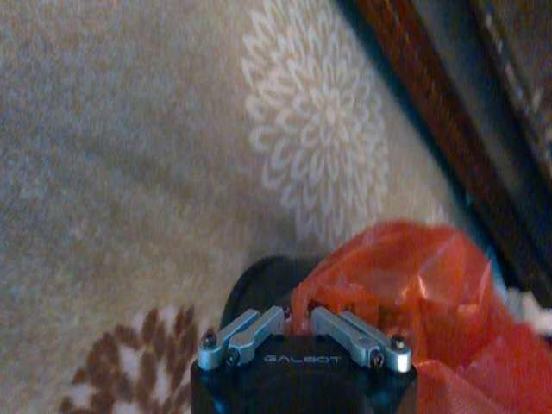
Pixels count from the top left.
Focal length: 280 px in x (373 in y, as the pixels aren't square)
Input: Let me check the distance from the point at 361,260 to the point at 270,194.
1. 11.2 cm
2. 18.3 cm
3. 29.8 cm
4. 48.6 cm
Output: 3
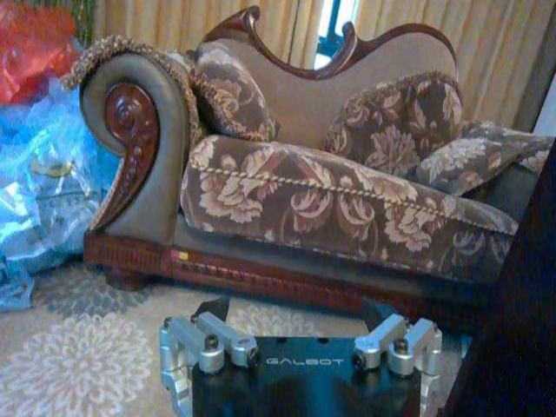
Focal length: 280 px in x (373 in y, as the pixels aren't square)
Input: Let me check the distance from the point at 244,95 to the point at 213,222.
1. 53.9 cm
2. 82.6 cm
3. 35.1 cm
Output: 3
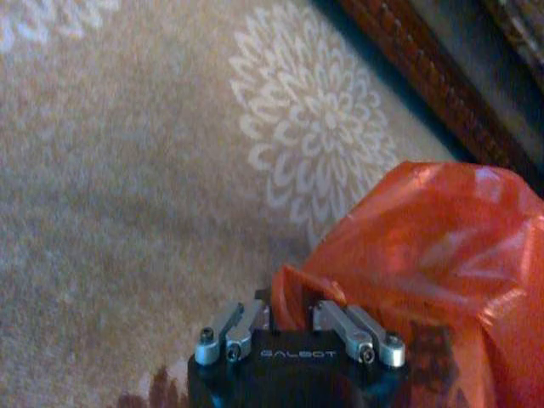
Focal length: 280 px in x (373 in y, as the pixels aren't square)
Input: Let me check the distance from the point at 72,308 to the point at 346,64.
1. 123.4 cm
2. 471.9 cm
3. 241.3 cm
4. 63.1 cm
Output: 4
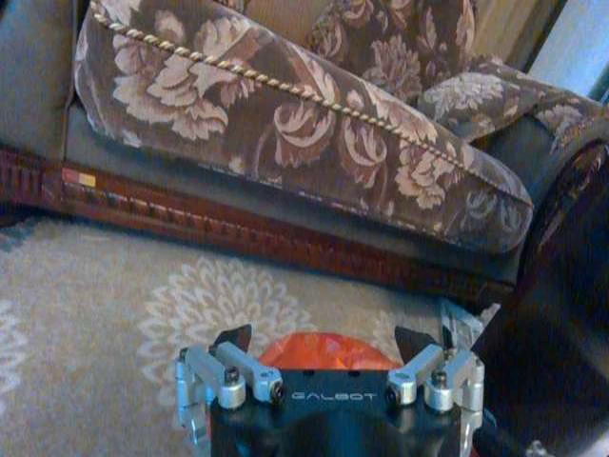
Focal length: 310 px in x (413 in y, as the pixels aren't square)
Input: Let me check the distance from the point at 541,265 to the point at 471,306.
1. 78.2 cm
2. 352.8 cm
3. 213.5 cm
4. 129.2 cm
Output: 1
